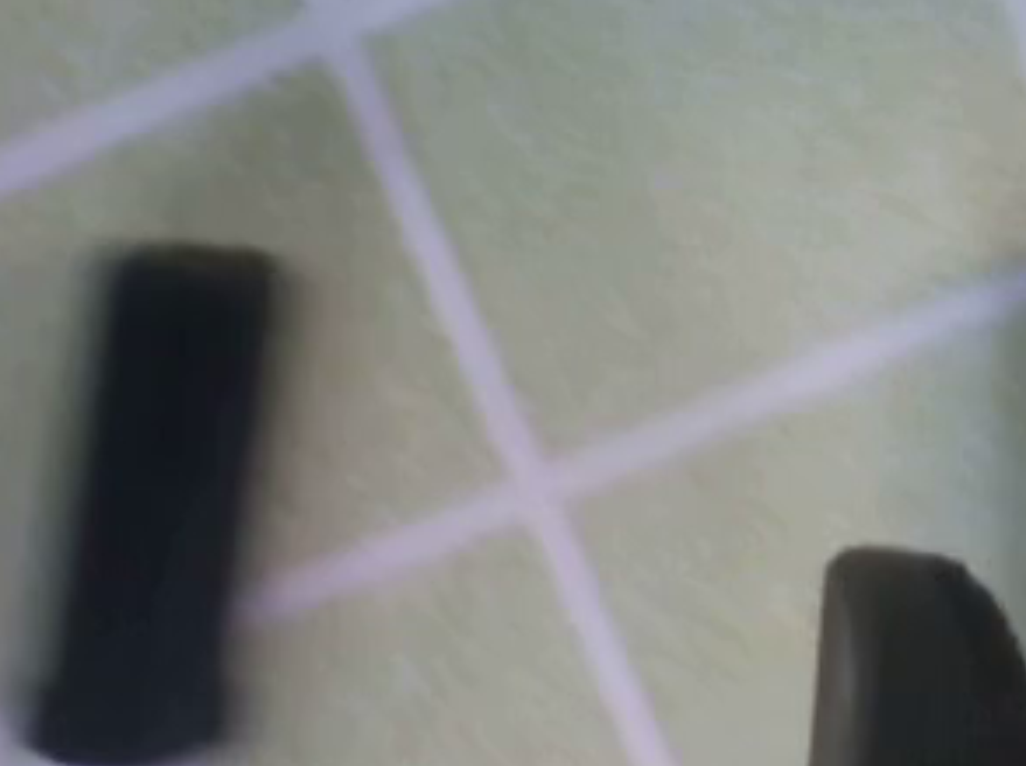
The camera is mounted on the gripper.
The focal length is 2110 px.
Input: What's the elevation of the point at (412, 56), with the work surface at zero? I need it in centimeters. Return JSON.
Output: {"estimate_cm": 0.0}
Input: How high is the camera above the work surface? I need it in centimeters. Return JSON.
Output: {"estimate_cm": 15.9}
